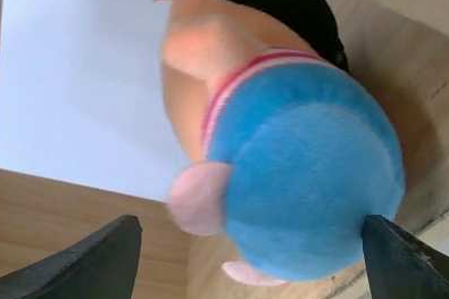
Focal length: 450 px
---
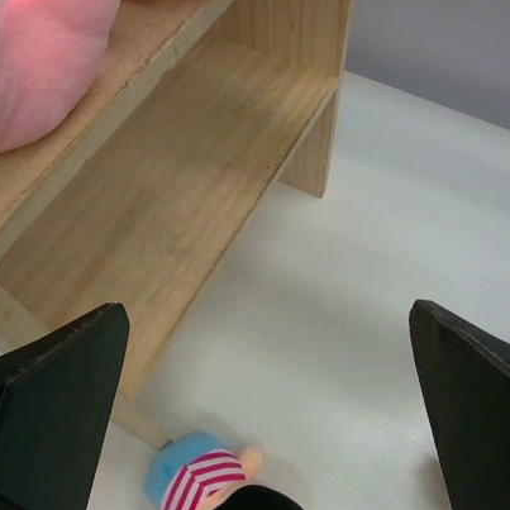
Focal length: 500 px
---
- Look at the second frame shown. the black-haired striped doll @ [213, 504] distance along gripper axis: 29 mm
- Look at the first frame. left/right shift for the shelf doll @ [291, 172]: right 13 mm
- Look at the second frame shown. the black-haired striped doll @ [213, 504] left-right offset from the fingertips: left 47 mm
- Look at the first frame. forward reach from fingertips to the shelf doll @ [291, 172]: 10 mm
